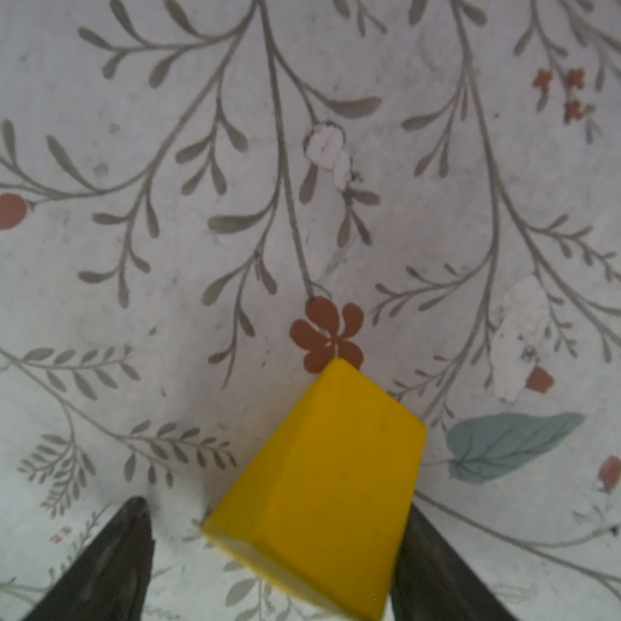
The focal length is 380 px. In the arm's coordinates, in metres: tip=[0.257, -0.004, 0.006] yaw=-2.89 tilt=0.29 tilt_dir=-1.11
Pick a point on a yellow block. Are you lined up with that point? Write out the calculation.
Yellow block: pixel (324, 494)
Spot straight below the gripper: (270, 505)
Gap right in the image ≈ 0.012 m
Gap up in the image ≈ 0.018 m
Image right, in the arm's axes = (cos(yaw), sin(yaw)) = (cos(-2.89), sin(-2.89)) = (-0.969, -0.249)
Image up, in the arm's axes = (-sin(yaw), cos(yaw)) = (0.249, -0.969)
Move = gap right · image right + gap up · image up = 0.012 · (-0.969, -0.249) + 0.018 · (0.249, -0.969) = (-0.007, -0.020) m
Target = tip + move = (0.257, -0.004) + (-0.007, -0.020) = (0.250, -0.024) m
Length of the move = √((-0.007)² + (-0.020)²) = 0.021 m
Lined up (within 0.02 m)? 0.021 ≥ 0.02, so no
